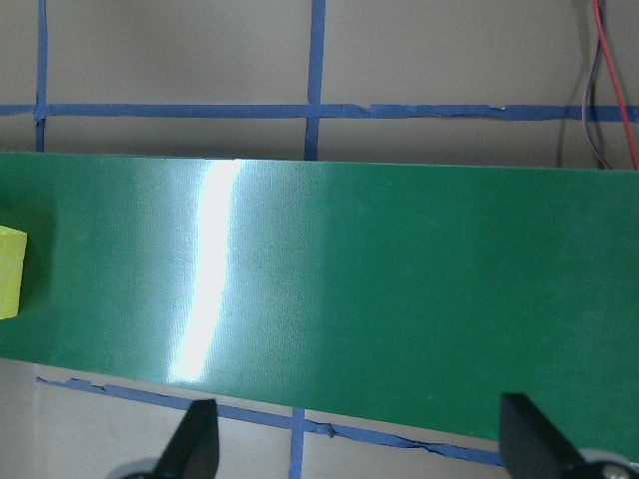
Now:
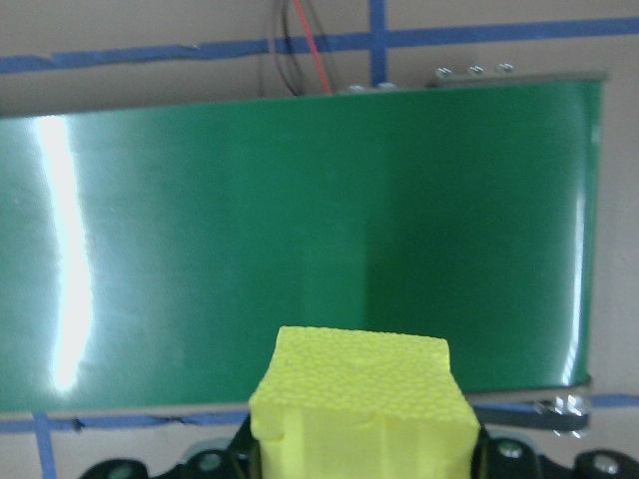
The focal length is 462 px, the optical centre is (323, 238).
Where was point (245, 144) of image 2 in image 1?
[588, 206]
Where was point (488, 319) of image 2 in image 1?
out of view
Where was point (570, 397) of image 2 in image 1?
out of view
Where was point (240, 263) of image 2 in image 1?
[562, 314]
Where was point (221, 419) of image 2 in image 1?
[464, 454]
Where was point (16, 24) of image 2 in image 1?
[344, 82]
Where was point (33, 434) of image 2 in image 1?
[289, 430]
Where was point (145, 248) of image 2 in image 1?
[472, 288]
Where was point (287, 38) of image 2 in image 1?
[592, 107]
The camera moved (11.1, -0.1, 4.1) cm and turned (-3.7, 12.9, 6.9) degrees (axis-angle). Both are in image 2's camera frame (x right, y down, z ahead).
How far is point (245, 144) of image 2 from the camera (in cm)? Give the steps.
Same point in image 1: (588, 206)
Lens distortion: small
Without the rotation = (588, 206) rotated by (3.7, -12.9, -6.9) degrees = (459, 157)
Parallax in x = 459 - 245 = 214 px
Pixels from centre = 459 - 323 = 136 px
Depth = (focal length * move right - pixels from centre * move ahead) / parallax = (462 * 11.1 - 136 * 4.1) / 214 = (5128.2 - 557.6) / 214 = 4570.6 / 214 = 21.4 cm
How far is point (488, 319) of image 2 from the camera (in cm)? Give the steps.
Same point in image 1: out of view, so can't triangulate
Depth: about 22.3 cm
